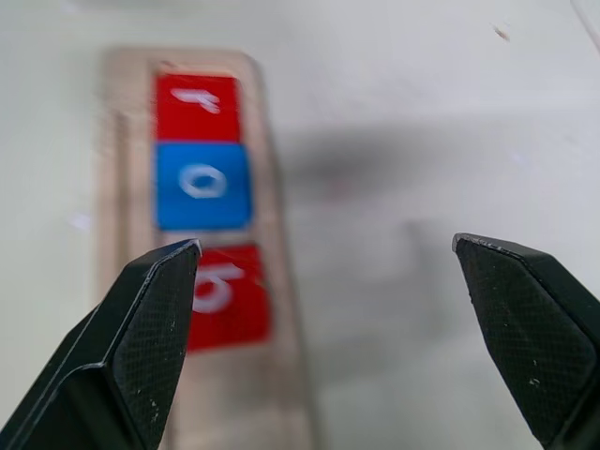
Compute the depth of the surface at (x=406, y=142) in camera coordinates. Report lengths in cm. 17 cm
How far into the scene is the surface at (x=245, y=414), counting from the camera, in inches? 4 in
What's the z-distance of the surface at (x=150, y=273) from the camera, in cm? 7 cm
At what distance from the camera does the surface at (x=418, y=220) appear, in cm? 15 cm
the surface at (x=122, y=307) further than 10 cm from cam nope
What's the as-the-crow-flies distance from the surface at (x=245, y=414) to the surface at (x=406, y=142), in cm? 13 cm
